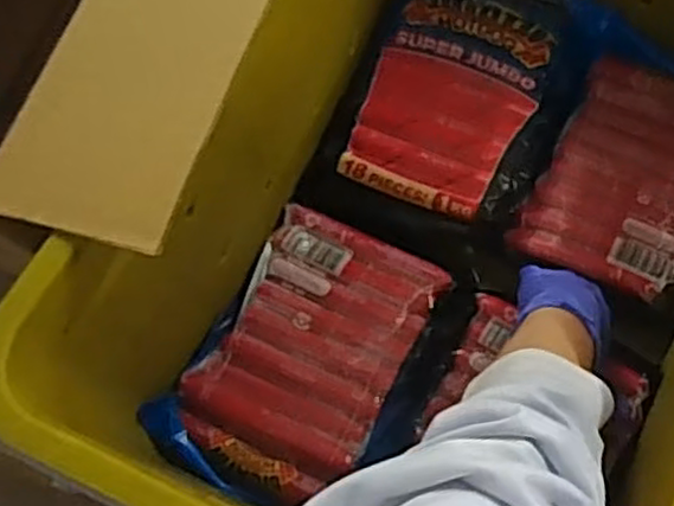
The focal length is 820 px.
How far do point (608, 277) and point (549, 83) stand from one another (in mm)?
166

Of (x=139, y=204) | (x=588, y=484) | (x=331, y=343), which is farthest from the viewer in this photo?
(x=331, y=343)

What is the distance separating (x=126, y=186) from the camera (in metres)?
0.457

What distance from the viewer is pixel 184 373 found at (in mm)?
632

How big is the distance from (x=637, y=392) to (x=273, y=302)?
0.931 feet

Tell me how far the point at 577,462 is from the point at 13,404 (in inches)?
10.74

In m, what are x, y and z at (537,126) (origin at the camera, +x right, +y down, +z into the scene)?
(0.164, -0.103, 0.645)

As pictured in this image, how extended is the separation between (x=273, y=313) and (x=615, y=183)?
289 millimetres

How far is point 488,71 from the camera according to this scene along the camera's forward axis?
0.646m

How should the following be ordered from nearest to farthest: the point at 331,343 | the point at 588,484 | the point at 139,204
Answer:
1. the point at 588,484
2. the point at 139,204
3. the point at 331,343

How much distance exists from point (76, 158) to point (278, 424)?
0.240 m

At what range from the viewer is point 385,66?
26.15 inches

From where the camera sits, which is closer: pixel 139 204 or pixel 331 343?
pixel 139 204

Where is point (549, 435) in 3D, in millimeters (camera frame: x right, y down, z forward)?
(85, 72, 317)

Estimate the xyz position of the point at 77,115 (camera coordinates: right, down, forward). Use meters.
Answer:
(-0.137, -0.076, 0.487)

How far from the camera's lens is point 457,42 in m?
0.659

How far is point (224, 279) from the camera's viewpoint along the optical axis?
640 millimetres

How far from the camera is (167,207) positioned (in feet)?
1.460

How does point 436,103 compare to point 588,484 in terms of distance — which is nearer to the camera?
point 588,484

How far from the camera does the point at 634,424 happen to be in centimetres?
57.1

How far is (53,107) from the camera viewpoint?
1.631ft

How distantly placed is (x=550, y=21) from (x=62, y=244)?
1.402 feet
